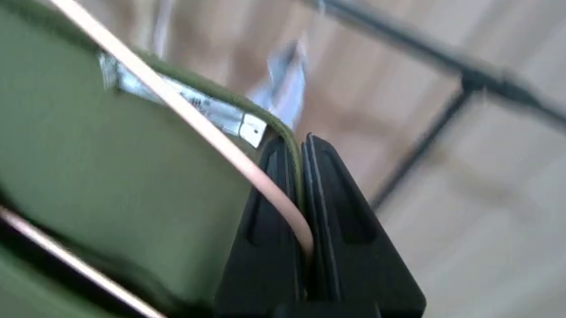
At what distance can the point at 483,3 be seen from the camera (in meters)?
0.557

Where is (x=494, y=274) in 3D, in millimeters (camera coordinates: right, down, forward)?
(576, 314, 872)

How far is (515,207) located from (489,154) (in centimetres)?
16.2

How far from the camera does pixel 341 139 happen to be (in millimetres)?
794

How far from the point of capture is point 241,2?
2.084 feet

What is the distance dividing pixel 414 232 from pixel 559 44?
0.550 meters

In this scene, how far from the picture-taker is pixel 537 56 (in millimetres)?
606

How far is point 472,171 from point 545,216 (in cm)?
19.0

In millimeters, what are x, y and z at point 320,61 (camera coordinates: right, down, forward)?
(81, -210, 684)

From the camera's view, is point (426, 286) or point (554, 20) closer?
point (554, 20)

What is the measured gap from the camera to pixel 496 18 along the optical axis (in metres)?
0.570

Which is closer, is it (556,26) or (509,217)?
(556,26)

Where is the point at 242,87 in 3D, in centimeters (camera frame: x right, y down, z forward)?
(-9.8, -17.1, 76.3)

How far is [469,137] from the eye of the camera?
735mm

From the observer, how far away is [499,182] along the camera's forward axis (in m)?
0.774

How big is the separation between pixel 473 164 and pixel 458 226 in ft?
0.613

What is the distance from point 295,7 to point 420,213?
2.067 feet

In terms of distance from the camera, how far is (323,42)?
0.657 m

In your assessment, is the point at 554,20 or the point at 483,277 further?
the point at 483,277

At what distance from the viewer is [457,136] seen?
740 millimetres

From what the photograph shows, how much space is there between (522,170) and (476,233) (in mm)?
202
